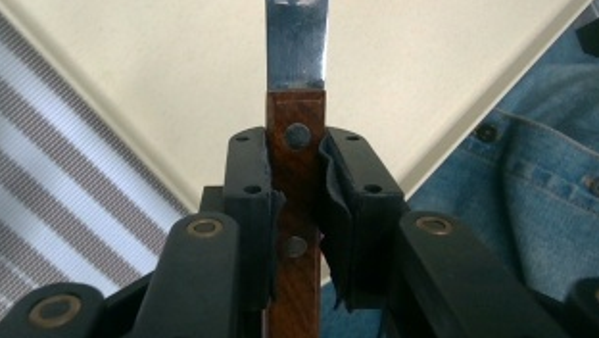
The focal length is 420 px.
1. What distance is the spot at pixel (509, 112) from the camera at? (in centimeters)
29.0 cm
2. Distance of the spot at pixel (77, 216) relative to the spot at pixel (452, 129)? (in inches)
8.3 in
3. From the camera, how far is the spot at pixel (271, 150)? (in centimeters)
9.8 cm
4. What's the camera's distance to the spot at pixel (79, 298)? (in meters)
0.059 m
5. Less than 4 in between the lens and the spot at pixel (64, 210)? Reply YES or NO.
NO
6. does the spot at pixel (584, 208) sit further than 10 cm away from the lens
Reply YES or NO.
YES
